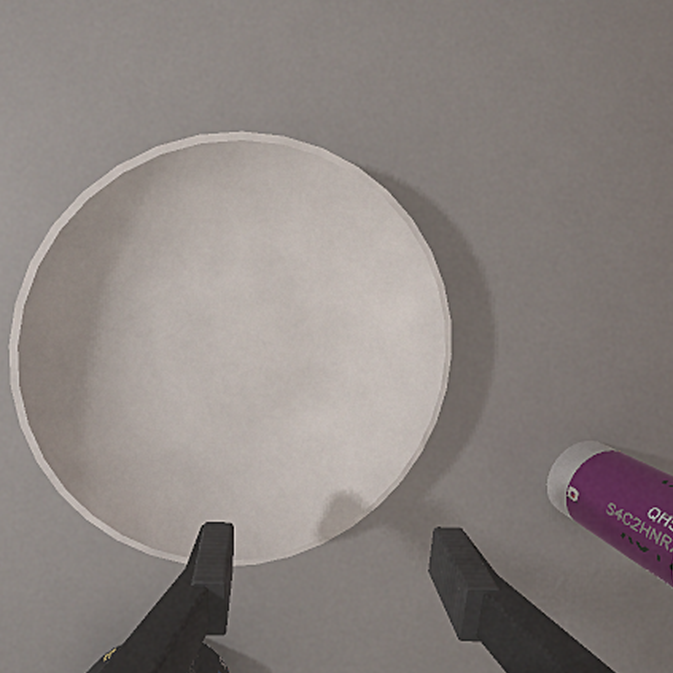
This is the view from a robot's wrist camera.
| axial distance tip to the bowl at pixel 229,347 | 8.6 centimetres |
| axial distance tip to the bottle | 5.5 centimetres |
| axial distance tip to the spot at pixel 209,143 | 5.3 centimetres |
